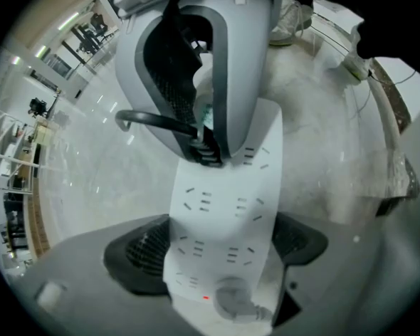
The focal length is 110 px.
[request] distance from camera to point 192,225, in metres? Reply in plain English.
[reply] From the lens, point 192,225 is about 0.076 m away.
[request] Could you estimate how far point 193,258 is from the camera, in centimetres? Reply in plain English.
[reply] Point 193,258 has a depth from the camera of 7.0 cm.
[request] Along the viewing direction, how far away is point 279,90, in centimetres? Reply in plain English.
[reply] Measured from the camera, point 279,90 is 10.8 cm away.
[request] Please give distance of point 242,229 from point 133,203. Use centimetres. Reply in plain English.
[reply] distance from point 242,229 to point 133,203 is roughly 13.4 cm
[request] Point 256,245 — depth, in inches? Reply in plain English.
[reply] The camera sees point 256,245 at a depth of 2.6 in.
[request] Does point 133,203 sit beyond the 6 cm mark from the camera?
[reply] Yes
